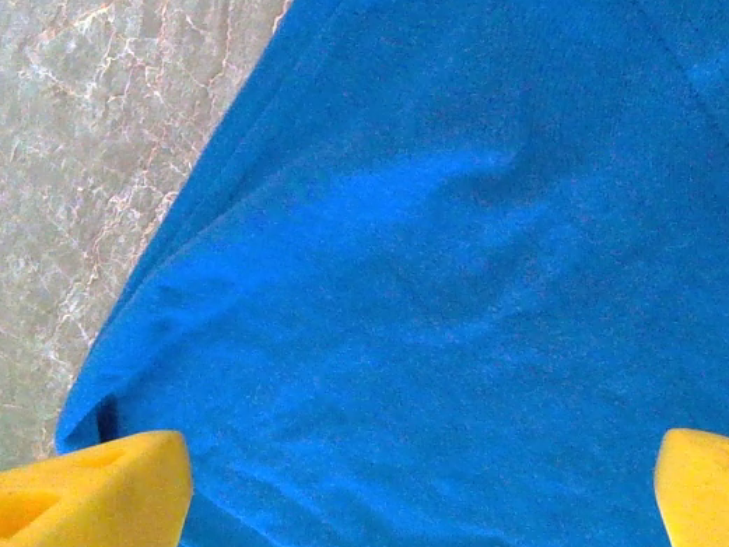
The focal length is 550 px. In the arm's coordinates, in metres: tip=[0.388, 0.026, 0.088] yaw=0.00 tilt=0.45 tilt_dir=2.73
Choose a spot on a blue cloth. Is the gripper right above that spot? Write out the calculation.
Blue cloth: pixel (515, 218)
Where the gripper would land: (518, 315)
Offset right in the image ≈ -0.002 m
Offset up in the image ≈ 0.027 m
Image right, in the arm's axes = (cos(yaw), sin(yaw)) = (cos(0.00), sin(0.00)) = (1.000, 0.000)
Image up, in the arm's axes = (-sin(yaw), cos(yaw)) = (0.000, 1.000)
Move = offset right × image right + offset up × image up = -0.002 × (1.000, 0.000) + 0.027 × (0.000, 1.000) = (-0.002, 0.027) m
Goal = tip + move = (0.388, 0.026) + (-0.002, 0.027) = (0.386, 0.053) m
Length of the move = √((-0.002)² + 0.027²) = 0.027 m
Lined up (within 0.02 m)? 0.027 ≥ 0.02, so no
